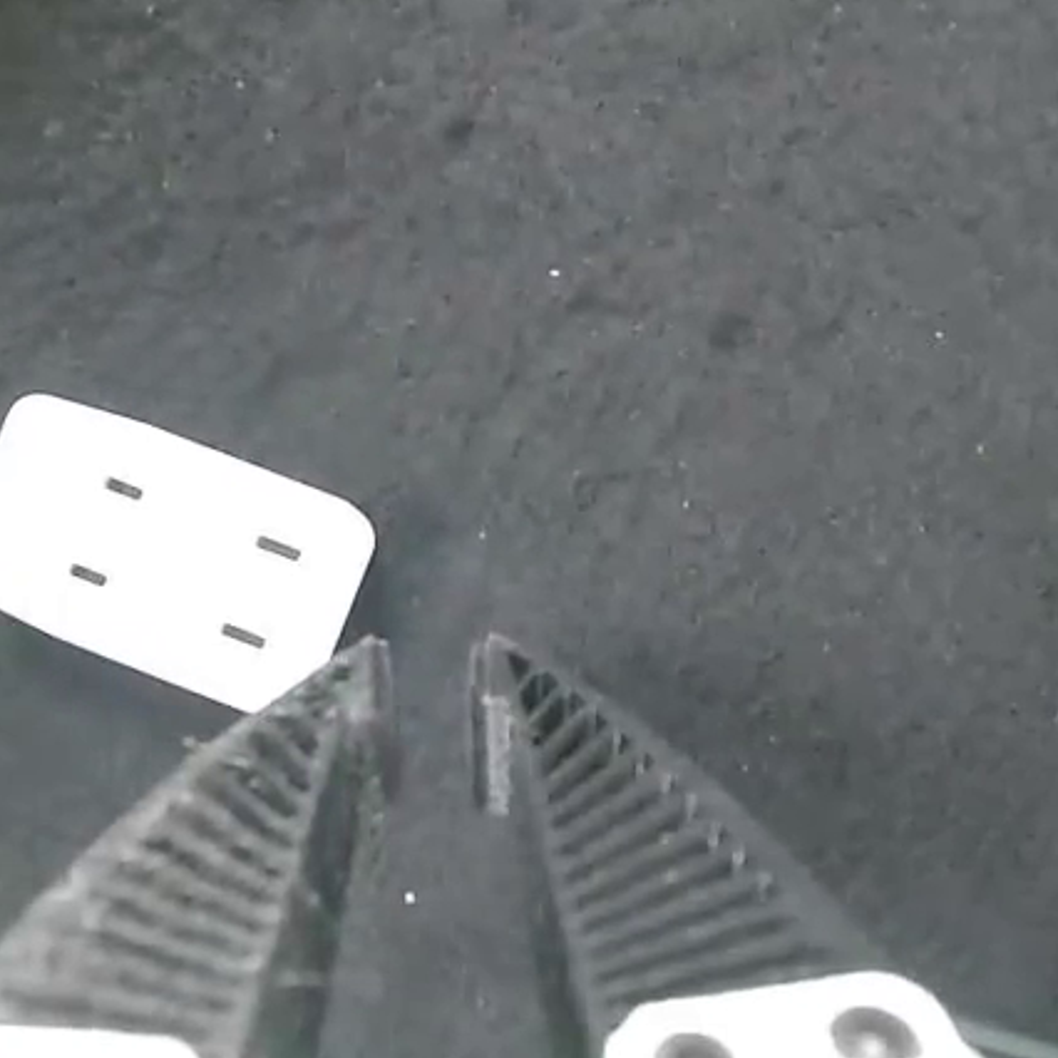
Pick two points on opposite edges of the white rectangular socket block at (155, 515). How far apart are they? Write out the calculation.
Real size ~ 2.9 cm
Edges: (102, 653), (185, 441)
Apparent size = sqrt((185 - 102)**2 + (653 - 441)**2) = 228 px
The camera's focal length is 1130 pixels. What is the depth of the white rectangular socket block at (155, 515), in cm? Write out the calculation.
Distance from the camera = focal length * real size / apparent size = 1130 * 2.9 / 228 = 14.4 cm
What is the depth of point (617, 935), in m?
0.088
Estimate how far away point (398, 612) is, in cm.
16.2
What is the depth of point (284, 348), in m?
0.165
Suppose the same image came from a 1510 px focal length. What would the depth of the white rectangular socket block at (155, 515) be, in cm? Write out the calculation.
Distance from the camera = focal length * real size / apparent size = 1510 * 2.9 / 228 = 19.2 cm
